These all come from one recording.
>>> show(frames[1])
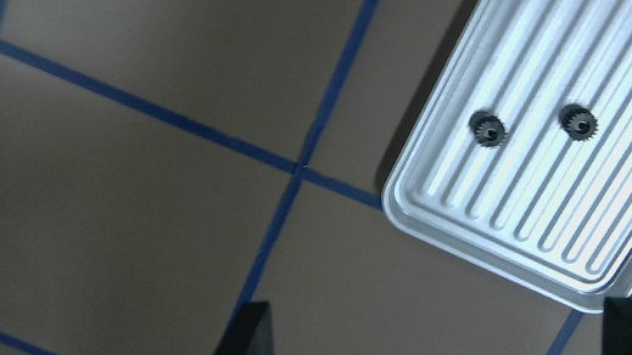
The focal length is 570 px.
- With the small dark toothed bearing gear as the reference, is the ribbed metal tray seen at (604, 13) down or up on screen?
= up
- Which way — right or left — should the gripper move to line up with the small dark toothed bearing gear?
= right
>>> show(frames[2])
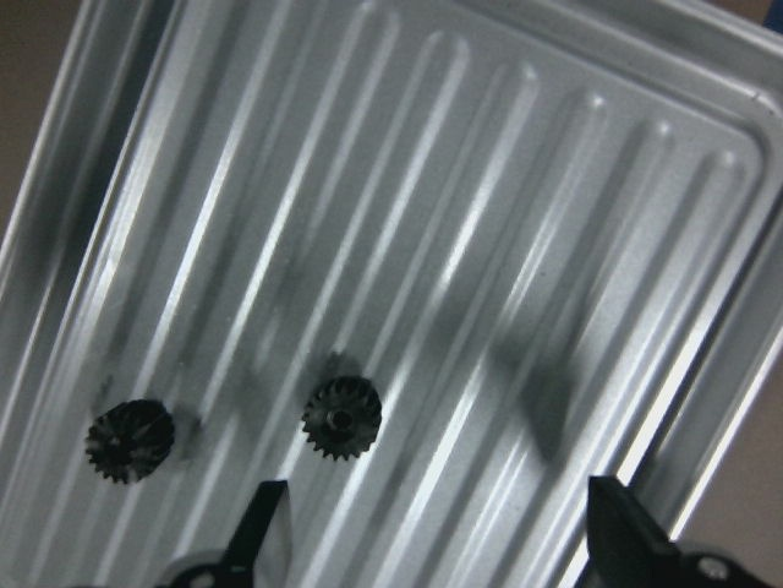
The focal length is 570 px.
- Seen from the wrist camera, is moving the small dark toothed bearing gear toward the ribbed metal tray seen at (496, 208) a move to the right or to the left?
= right
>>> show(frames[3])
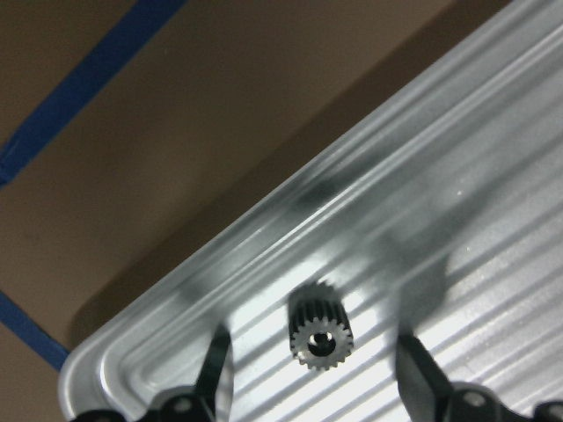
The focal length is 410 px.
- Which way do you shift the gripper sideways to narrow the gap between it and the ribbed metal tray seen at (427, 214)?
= right
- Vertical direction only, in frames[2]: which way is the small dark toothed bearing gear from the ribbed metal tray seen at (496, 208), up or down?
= down
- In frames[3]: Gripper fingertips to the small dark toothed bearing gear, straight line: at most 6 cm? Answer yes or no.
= yes
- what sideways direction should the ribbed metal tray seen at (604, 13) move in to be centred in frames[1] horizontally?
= left
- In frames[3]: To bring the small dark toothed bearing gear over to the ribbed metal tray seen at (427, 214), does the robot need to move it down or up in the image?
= up
